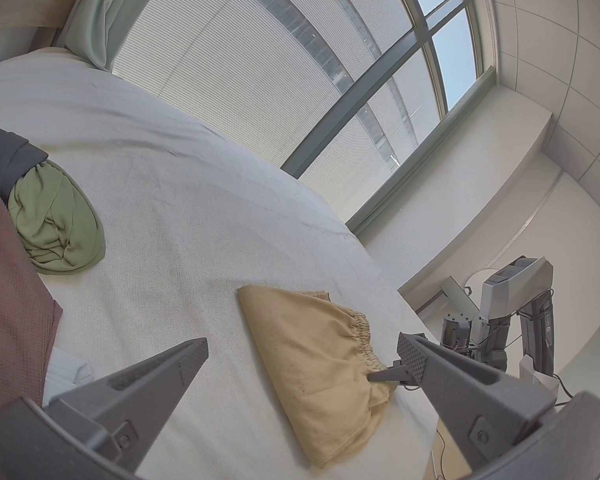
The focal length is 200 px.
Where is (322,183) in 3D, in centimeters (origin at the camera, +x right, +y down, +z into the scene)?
(19.2, -48.6, 170.6)

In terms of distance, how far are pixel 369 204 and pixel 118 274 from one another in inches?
82.32

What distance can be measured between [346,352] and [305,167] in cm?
135.8

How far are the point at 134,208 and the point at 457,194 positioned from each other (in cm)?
230.6

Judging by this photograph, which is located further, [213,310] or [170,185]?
[170,185]

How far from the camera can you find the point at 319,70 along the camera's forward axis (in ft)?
3.49

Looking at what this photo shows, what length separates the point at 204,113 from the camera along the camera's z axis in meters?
0.95

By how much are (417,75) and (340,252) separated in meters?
1.78

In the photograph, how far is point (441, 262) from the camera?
1.96 metres

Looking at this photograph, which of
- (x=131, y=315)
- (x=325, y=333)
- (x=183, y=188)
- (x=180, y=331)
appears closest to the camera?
(x=131, y=315)

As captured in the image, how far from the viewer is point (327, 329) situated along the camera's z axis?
32.1 cm

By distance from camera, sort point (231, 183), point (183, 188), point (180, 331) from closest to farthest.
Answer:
point (180, 331) → point (183, 188) → point (231, 183)

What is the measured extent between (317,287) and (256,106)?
1136mm

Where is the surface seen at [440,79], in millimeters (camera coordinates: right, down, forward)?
(1361, -1543, 1392)

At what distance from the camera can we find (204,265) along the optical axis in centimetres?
28.2

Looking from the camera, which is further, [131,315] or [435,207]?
[435,207]

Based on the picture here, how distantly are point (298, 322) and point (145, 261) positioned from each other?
222 mm

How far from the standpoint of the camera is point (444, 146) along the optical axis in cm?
174.1

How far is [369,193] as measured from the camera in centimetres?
208.7

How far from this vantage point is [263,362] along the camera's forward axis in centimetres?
23.4

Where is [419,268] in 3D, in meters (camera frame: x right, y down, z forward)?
(1.159, 0.274, 1.803)

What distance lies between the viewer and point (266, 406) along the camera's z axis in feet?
0.62

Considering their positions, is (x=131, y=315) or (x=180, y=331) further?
(x=180, y=331)
